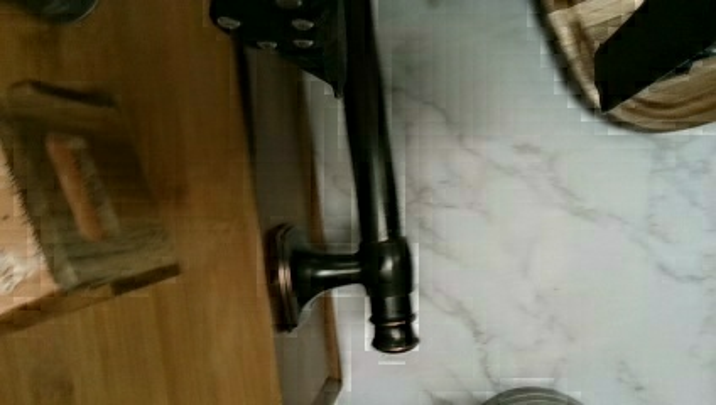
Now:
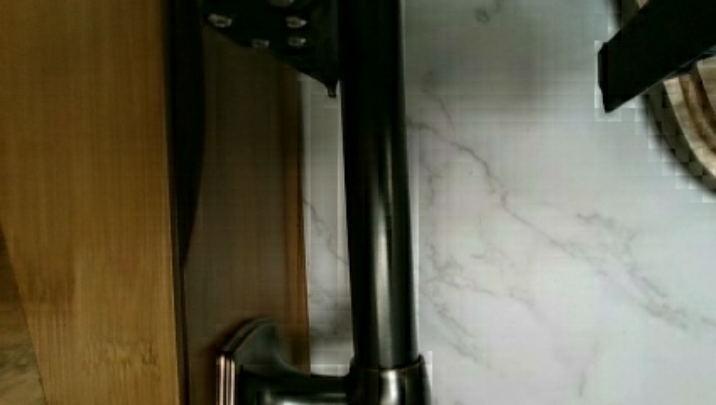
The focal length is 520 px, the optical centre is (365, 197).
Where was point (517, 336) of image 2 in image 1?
[476, 237]
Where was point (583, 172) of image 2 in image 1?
[516, 115]
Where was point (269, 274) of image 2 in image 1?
[295, 198]
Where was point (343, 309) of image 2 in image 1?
[348, 228]
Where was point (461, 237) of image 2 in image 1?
[431, 168]
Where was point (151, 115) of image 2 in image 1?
[229, 81]
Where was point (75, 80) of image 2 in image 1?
[179, 62]
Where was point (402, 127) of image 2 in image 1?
[382, 84]
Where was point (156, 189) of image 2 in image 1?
[236, 125]
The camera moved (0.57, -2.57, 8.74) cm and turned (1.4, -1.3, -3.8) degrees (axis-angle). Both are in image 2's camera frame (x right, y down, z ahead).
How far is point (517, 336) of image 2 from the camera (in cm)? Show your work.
Same point in image 1: (476, 237)
Lens distortion: small
Corrected for the turn = (476, 237) rotated by (-1.4, 1.3, 3.8) degrees = (485, 258)
Parallax in y = 258 - 336 = -78 px
Pixels from centre = 258 - 197 = 61 px
Depth = (focal length * move down - pixels from centre * move ahead) / parallax = (520 * (-2.57) - 61 * 8.74) / (-78) = (-1336.4 - 533.14) / (-78) = -1869.54 / (-78) = 24.0 cm
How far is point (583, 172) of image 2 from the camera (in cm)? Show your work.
Same point in image 1: (516, 115)
Lens distortion: small
Corrected for the turn = (516, 115) rotated by (-1.4, 1.3, 3.8) degrees = (533, 138)
Parallax in x = 533 - 583 = -50 px
Pixels from centre = 533 - 365 = 168 px
Depth = (focal length * move right - pixels from centre * move ahead) / parallax = (520 * 0.57 - 168 * 8.74) / (-50) = (296.4 - 1468.32) / (-50) = -1171.92 / (-50) = 23.4 cm
